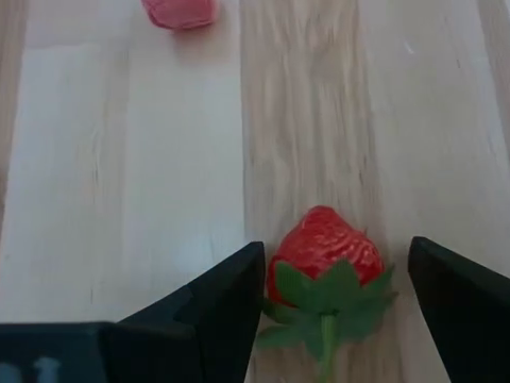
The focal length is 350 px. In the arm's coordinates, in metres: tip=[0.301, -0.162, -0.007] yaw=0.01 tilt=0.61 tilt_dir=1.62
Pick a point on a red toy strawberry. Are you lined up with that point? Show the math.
Red toy strawberry: at (322, 255)
Going straight down, the gripper lands at: (335, 255)
Error right in the image ~ -0.004 m
Error up in the image ~ -0.002 m
Image right, in the arm's axes = (cos(yaw), sin(yaw)) = (cos(0.01), sin(0.01)) = (1.000, 0.010)
Image up, in the arm's axes = (-sin(yaw), cos(yaw)) = (-0.010, 1.000)
Move = error right * image right + error up * image up = -0.004 * (1.000, 0.010) + (-0.002) * (-0.010, 1.000) = (-0.004, -0.002) m
Target = tip + move = (0.301, -0.162) + (-0.004, -0.002) = (0.297, -0.164) m
Distance to move = sqrt((-0.004)**2 + (-0.002)**2) = 0.004 m
Lined up (within 0.02 m)? 0.004 < 0.02, so yes
